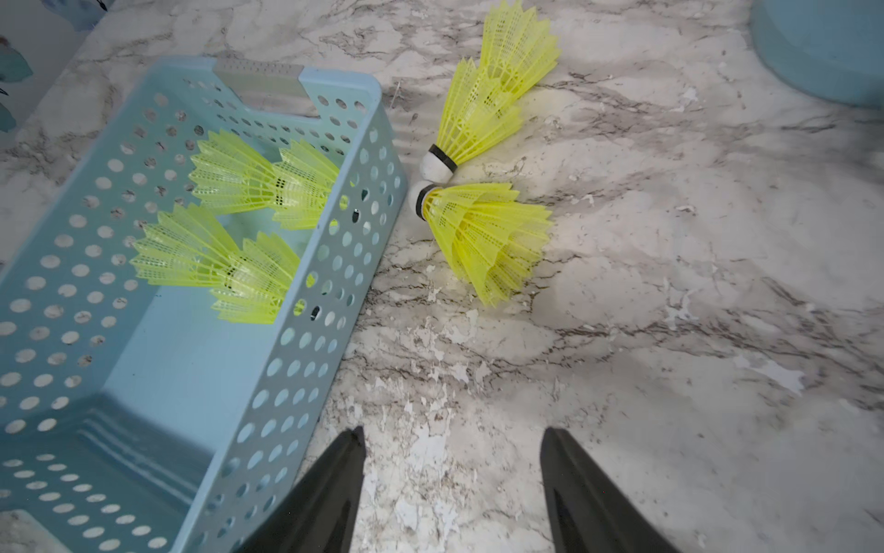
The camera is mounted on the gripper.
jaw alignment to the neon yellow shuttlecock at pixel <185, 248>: left: 187 millimetres and up: 5 millimetres
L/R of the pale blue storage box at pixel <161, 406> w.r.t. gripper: left
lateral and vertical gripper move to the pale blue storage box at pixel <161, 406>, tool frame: left: 215 millimetres and down: 100 millimetres
